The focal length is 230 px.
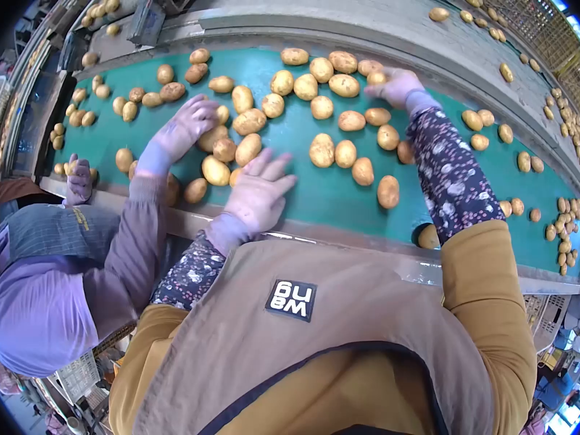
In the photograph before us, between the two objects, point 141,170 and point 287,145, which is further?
point 287,145

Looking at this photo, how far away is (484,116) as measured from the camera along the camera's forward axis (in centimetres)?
34.1

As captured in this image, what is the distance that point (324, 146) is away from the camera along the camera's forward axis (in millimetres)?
370

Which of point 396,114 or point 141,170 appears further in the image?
point 396,114

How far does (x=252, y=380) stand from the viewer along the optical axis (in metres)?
0.12

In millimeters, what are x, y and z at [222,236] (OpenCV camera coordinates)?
(-94, 27, 304)

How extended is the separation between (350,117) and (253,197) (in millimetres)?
222

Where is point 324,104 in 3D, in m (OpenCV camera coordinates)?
(0.060, -0.203, 0.364)

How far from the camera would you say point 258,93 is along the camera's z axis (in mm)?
408

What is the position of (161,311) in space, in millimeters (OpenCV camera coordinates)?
(-183, 132, 259)

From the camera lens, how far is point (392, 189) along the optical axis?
365 millimetres

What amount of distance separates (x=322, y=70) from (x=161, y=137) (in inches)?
12.44

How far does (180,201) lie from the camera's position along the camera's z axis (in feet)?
1.37

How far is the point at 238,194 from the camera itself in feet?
1.13

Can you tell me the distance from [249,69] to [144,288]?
0.47m

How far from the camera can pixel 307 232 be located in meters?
0.41

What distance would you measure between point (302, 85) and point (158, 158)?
0.933 ft

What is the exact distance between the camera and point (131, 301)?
23.8 centimetres

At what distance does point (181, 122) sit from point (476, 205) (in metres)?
0.44

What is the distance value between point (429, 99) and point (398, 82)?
0.197 feet
